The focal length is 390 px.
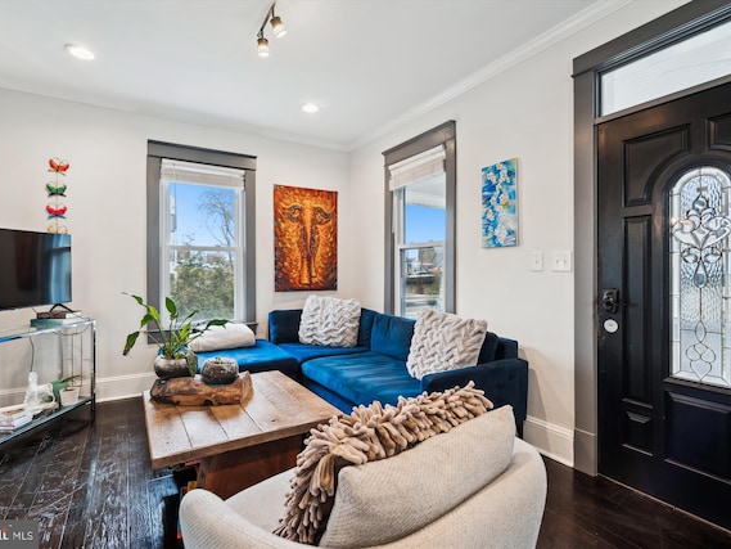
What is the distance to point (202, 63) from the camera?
110 inches

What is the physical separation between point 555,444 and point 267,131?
375 cm

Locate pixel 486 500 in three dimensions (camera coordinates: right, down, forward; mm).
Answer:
(242, 453, 780)

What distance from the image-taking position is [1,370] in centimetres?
302

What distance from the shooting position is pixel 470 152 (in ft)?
9.94

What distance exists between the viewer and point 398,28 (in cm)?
239

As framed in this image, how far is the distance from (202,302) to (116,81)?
6.56 ft

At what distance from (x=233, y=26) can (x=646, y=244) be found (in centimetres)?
267

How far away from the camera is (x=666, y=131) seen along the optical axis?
1.96m

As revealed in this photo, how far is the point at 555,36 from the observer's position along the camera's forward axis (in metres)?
2.42

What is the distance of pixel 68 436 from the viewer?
2685mm

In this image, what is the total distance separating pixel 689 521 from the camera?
1.83 metres

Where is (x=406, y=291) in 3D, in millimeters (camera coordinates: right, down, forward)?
(412, 166, 3888)

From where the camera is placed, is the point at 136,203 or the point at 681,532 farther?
the point at 136,203

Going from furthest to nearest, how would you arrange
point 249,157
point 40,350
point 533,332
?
point 249,157, point 40,350, point 533,332

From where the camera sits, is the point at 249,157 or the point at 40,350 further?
the point at 249,157

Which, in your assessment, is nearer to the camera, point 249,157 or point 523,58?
point 523,58

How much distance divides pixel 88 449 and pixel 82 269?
154 cm

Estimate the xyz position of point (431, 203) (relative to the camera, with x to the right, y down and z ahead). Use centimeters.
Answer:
(60, -65, 356)

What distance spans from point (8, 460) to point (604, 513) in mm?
3348

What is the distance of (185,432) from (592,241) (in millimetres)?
2309

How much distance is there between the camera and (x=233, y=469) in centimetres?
162

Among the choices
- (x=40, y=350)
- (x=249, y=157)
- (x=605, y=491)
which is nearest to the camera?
(x=605, y=491)
